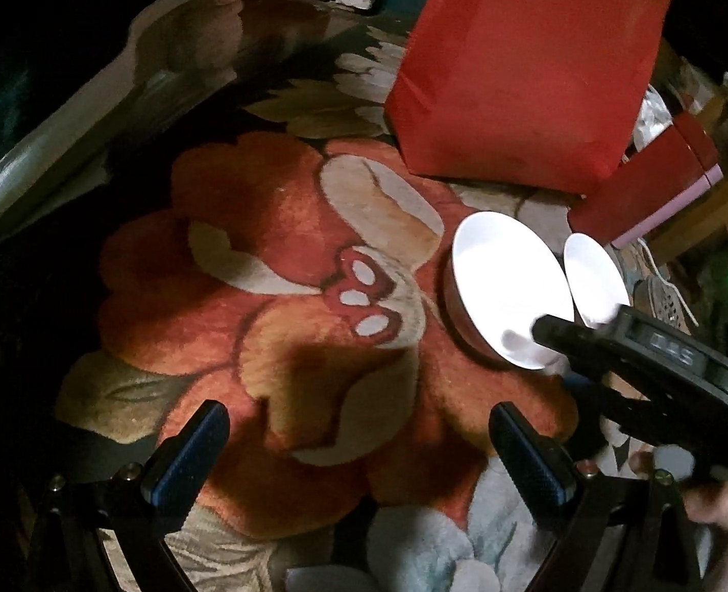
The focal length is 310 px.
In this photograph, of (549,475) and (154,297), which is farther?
(154,297)

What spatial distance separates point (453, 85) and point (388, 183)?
10.1 cm

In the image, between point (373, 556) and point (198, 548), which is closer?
point (198, 548)

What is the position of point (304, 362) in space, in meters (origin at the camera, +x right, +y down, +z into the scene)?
(-0.035, 0.039, 0.178)

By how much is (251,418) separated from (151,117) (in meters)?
0.276

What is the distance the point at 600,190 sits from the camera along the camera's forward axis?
26.7 centimetres

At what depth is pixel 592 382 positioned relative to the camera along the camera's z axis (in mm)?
185

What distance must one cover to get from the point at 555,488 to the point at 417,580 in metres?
0.156

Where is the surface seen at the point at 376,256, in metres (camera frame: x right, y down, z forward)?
(0.009, -0.028, 0.220)

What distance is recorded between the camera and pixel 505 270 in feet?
0.705

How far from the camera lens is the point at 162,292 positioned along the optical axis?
16.7cm

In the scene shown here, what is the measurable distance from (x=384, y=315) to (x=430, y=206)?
0.111 meters

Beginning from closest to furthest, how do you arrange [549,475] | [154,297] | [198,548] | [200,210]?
[549,475] < [198,548] < [154,297] < [200,210]

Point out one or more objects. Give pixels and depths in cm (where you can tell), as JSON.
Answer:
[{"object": "red box", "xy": [671, 209]}, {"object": "red bag", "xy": [527, 70], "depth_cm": 14.5}]

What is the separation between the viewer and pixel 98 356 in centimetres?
13.9

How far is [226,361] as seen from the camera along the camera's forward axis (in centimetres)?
16.5

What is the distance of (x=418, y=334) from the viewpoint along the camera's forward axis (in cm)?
20.5

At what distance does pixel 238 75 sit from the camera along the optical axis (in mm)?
261
